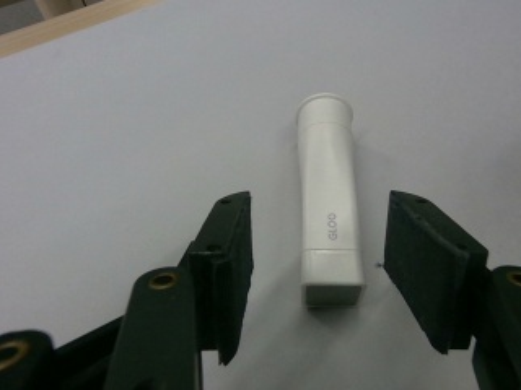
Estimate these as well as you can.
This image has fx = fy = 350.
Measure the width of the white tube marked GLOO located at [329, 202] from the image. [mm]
Somewhere near 20 mm.
